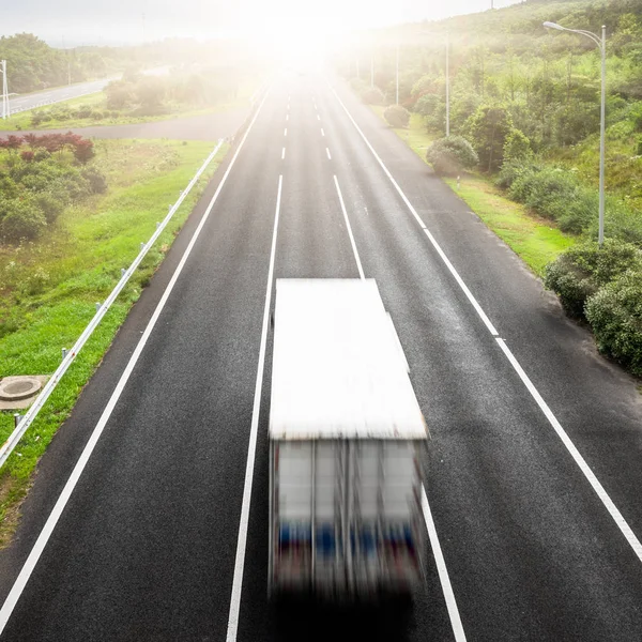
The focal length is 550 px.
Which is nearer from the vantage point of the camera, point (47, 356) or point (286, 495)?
point (286, 495)

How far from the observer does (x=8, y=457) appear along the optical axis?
11414 millimetres

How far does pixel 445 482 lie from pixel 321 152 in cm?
3202

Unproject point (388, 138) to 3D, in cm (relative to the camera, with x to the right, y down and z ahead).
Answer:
(548, -1472, 4428)

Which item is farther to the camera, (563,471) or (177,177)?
(177,177)

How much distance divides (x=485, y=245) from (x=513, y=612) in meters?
17.2

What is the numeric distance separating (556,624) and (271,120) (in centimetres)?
4957

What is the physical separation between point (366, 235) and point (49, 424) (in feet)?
51.1

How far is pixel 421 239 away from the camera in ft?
79.2

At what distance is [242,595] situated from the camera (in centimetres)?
891

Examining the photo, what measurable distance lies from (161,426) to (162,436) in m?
0.35

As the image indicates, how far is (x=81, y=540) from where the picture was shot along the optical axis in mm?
9852

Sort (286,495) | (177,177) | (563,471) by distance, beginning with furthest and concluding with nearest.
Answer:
(177,177)
(563,471)
(286,495)

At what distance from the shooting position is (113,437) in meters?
12.4

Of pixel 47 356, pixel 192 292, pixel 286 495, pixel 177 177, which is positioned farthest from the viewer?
pixel 177 177

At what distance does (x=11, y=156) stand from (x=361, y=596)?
36.5 m

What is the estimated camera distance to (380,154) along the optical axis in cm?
3897

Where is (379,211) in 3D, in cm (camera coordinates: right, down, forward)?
(293, -552, 2761)

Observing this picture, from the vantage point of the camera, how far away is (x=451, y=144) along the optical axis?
1331 inches

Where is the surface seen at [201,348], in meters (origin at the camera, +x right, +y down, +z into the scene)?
(-3.44, 0.79, 15.83)

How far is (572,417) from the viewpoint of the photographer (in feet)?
43.4

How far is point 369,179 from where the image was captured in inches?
1299

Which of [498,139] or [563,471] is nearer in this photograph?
[563,471]
